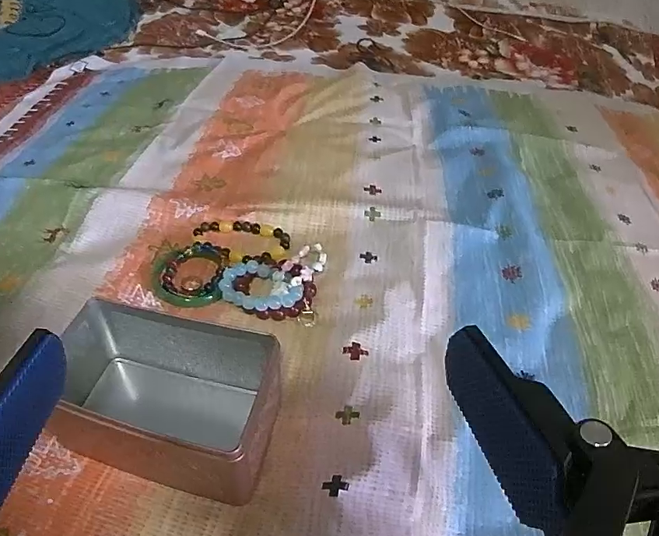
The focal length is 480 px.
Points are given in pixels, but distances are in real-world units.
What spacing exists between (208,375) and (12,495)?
16.8 cm

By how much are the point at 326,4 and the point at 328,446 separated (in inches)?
38.85

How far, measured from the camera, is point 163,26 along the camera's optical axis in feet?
3.048

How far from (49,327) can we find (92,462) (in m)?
0.133

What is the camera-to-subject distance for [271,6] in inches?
38.81

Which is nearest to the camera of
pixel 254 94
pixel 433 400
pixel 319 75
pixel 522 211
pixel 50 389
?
pixel 50 389

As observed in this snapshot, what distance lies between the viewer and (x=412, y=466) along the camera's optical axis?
11.45 inches

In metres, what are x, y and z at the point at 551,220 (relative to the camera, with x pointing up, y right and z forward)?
(0.047, 0.252, 0.499)

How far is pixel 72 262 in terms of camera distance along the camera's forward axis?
0.414 m

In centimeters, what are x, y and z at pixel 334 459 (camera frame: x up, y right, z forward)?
(-12.3, 0.6, 29.2)

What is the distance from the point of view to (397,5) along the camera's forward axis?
3.098 ft

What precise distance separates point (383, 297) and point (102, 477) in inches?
10.42

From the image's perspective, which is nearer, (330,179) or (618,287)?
(618,287)

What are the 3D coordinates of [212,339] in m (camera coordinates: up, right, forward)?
(-0.048, -0.076, 0.309)

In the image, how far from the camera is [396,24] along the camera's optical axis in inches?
36.10

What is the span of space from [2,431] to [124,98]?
75.2 centimetres

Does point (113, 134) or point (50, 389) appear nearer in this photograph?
point (50, 389)

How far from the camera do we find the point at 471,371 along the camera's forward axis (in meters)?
0.106

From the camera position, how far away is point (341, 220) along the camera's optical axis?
48.3cm

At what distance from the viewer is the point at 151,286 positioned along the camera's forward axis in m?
0.411

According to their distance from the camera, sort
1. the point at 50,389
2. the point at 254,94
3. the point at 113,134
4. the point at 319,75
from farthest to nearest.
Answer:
the point at 319,75 > the point at 254,94 > the point at 113,134 > the point at 50,389

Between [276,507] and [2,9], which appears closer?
[276,507]

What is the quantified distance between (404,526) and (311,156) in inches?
17.21
